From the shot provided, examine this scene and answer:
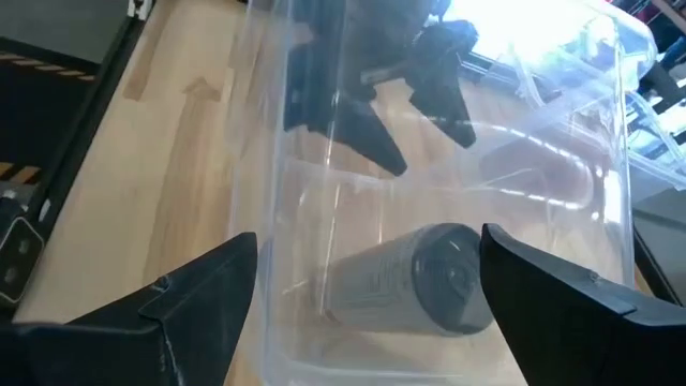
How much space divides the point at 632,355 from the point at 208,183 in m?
0.312

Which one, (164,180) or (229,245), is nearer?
(229,245)

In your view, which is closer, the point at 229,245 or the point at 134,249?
the point at 229,245

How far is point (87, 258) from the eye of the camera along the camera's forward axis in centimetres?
24.9

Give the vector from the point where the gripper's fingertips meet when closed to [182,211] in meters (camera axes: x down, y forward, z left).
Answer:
(-0.001, 0.186, 0.144)

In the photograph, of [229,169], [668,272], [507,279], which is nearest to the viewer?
[507,279]

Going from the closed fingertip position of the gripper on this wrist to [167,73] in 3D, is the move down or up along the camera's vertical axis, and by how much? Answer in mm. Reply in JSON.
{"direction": "up", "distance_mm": 143}

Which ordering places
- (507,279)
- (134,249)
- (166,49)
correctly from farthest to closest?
(166,49)
(134,249)
(507,279)

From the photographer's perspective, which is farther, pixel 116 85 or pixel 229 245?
pixel 116 85

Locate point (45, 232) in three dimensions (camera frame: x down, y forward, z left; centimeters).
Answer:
(2.9, 24.3, 20.8)

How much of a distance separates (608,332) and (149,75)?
1.345 ft

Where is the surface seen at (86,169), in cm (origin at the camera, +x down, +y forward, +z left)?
(-1.7, 28.3, 20.8)

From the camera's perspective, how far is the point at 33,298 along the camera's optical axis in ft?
0.741

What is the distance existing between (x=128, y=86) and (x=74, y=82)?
43 millimetres

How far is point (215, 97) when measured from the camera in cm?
37.7

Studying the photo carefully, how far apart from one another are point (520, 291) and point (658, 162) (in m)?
0.479

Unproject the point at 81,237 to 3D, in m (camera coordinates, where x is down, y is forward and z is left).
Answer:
(0.034, 0.255, 0.191)

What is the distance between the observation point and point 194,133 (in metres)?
0.341

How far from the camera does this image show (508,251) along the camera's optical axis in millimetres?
89

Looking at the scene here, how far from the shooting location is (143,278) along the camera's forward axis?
256 mm

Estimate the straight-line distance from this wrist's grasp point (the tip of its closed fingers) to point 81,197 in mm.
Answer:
267

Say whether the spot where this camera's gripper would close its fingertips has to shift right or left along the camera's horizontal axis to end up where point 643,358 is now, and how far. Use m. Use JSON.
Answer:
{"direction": "right", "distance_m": 0.037}

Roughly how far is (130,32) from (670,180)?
636mm

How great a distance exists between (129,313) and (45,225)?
25.5 centimetres

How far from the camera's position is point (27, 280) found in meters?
0.220

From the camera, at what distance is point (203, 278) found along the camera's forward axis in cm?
7.4

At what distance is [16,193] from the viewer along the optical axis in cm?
23.8
